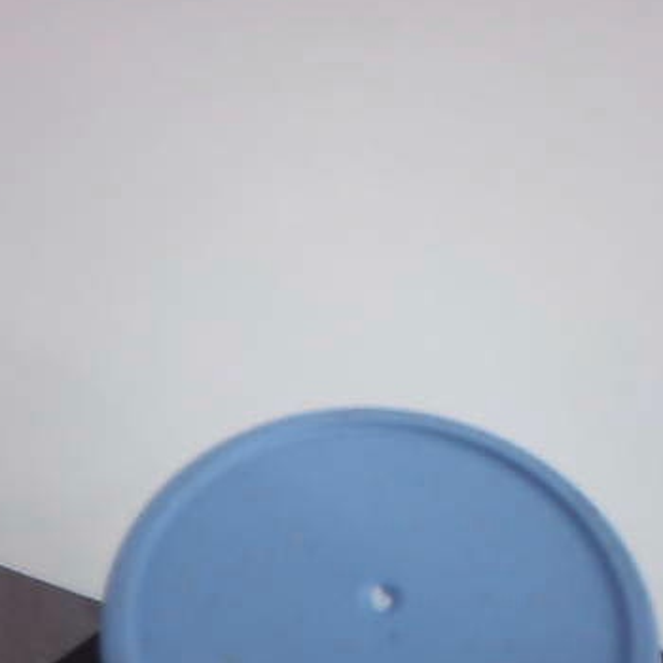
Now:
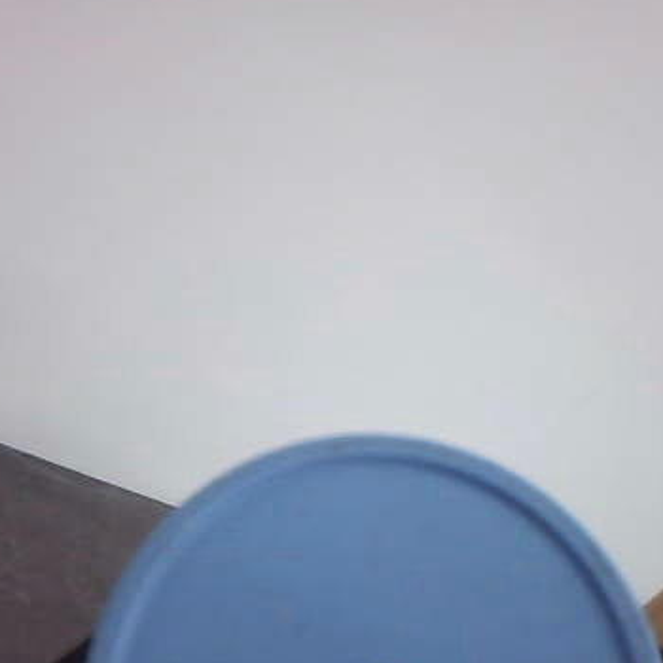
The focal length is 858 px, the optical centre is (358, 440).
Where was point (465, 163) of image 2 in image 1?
[502, 364]
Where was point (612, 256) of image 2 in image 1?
[644, 433]
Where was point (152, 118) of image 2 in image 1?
[242, 345]
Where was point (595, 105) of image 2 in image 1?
[615, 311]
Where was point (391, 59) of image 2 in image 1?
[435, 289]
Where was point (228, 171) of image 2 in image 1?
[302, 381]
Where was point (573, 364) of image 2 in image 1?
[616, 528]
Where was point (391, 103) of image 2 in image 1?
[436, 321]
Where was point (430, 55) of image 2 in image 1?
[468, 283]
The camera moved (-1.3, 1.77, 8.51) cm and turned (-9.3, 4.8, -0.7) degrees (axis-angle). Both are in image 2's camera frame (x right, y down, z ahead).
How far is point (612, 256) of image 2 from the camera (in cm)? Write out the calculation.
Same point in image 1: (644, 433)
Lens distortion: small
Without the rotation = (644, 433) rotated by (9.3, -4.8, 0.7) degrees = (570, 297)
Parallax in x = 570 - 612 = -42 px
Pixels from centre = 570 - 358 = 212 px
Depth = (focal length · move right - pixels from centre · move ahead) / parallax = (858 · (-1.3) - 212 · 8.51) / (-42) = (-1115.4 - 1804.12) / (-42) = -2919.52 / (-42) = 69.5 cm
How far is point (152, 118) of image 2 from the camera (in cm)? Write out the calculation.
Same point in image 1: (242, 345)
Lens distortion: small
Without the rotation = (242, 345) rotated by (9.3, -4.8, 0.7) degrees = (165, 195)
Parallax in y = 195 - 118 = 77 px
Pixels from centre = 195 - 440 = -245 px
Depth = (focal length · move down - pixels from centre · move ahead) / parallax = (858 · 1.77 - (-245) · 8.51) / 77 = (1518.66 - (-2084.95)) / 77 = 3603.61 / 77 = 46.8 cm
